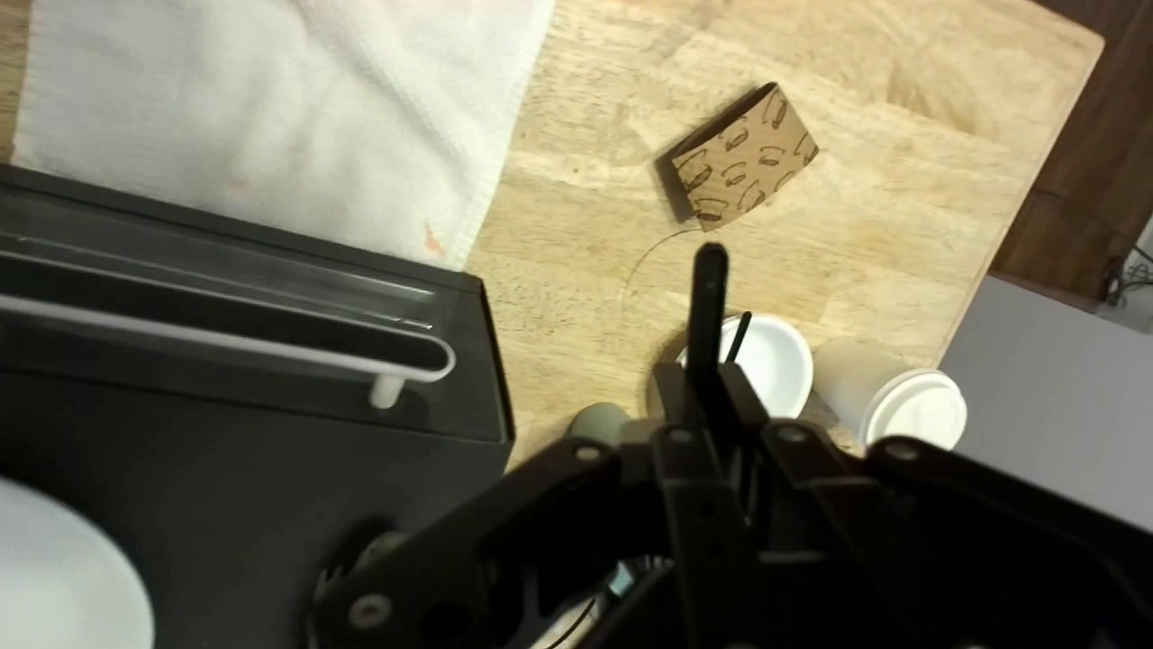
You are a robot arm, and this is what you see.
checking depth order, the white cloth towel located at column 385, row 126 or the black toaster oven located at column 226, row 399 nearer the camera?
the black toaster oven
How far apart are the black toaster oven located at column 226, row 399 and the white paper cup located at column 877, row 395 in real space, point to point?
around 458 mm
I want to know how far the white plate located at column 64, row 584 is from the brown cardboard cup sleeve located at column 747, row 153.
around 456 mm
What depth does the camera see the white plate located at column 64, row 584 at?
around 278 mm
